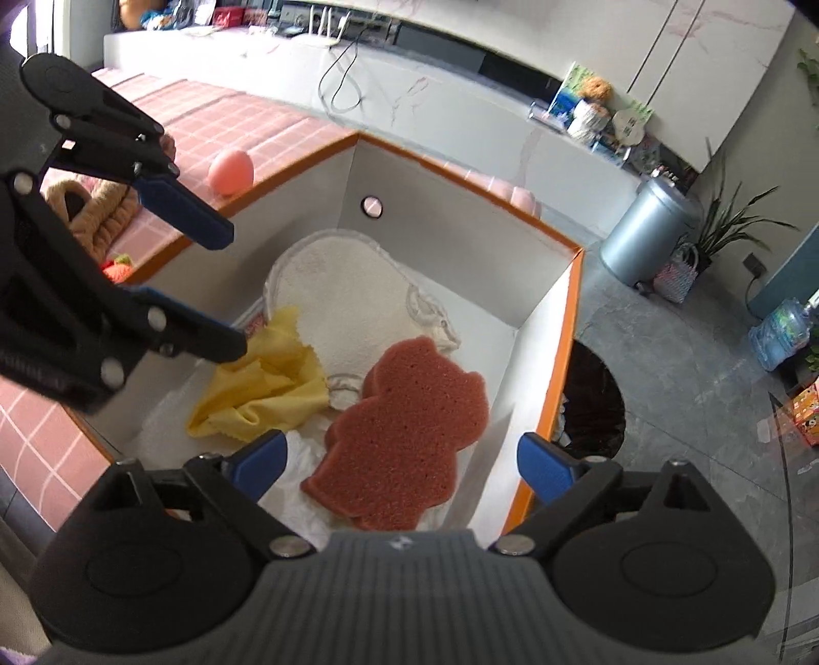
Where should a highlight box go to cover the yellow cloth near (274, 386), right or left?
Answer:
left
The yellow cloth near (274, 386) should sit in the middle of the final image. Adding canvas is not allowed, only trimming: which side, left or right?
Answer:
right
